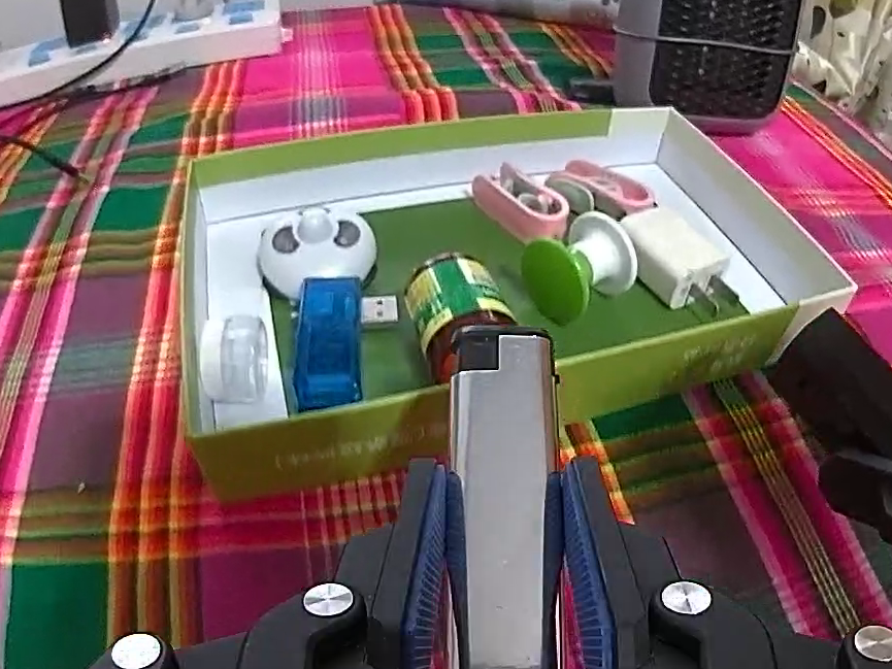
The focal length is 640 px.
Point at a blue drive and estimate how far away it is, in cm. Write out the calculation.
Location: (329, 342)
Opposite edges: (294, 345), (361, 344)
Span in the image = sqrt((361 - 294)**2 + (345 - 344)**2) = 67 px
True span ~ 2.2 cm
Depth = focal length * true span / span in the image = 640 * 2.2 / 67 = 21.0 cm
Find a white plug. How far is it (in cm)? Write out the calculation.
Location: (681, 258)
Opposite edges: (627, 216), (710, 291)
Span in the image = sqrt((710 - 627)**2 + (291 - 216)**2) = 112 px
True span ~ 4.6 cm
Depth = focal length * true span / span in the image = 640 * 4.6 / 112 = 26.3 cm
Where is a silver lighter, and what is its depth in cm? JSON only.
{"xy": [501, 500], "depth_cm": 11.7}
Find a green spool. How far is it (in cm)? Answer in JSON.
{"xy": [571, 273], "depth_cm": 21.9}
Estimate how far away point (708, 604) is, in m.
0.075
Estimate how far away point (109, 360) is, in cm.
20.5
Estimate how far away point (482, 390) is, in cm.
13.1
